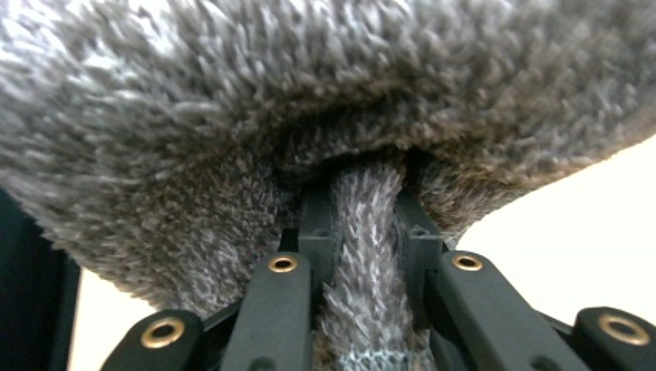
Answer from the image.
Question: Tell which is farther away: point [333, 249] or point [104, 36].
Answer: point [333, 249]

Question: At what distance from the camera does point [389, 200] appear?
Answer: 8.5 centimetres

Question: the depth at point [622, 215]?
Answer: 22.2 centimetres

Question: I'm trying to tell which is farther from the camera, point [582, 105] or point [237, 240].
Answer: point [237, 240]

